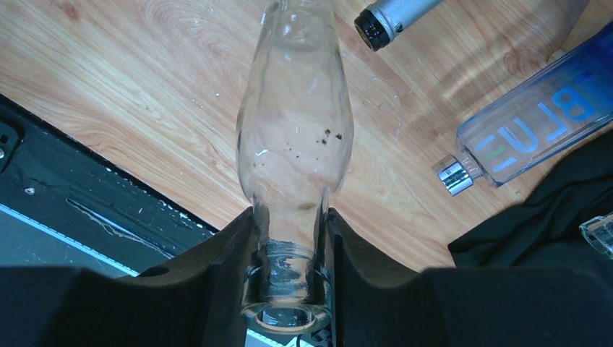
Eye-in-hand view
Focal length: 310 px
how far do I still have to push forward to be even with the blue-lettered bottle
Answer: Roughly 11.5 centimetres
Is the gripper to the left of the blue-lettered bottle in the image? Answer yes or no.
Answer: Yes
